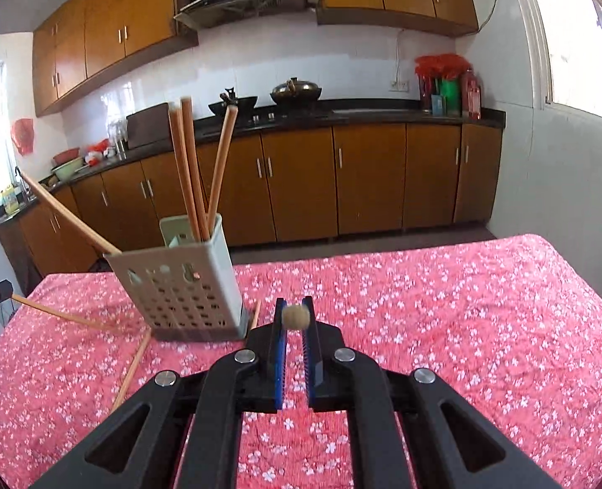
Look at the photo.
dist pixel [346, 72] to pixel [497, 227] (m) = 1.53
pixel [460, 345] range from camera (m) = 0.24
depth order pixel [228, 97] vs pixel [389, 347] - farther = pixel [228, 97]
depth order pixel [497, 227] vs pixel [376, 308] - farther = pixel [497, 227]
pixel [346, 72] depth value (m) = 1.52
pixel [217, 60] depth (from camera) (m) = 1.44
